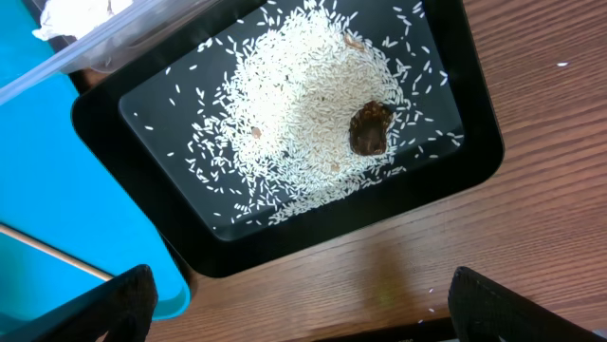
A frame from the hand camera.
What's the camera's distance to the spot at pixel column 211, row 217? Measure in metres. 0.300 m
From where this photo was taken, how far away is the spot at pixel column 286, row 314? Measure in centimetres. 35.6 cm
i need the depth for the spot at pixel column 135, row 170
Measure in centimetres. 26.1 cm
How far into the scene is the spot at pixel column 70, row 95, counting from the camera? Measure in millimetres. 258 mm
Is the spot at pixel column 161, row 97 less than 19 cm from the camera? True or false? false
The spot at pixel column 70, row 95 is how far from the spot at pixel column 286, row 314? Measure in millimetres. 308 mm
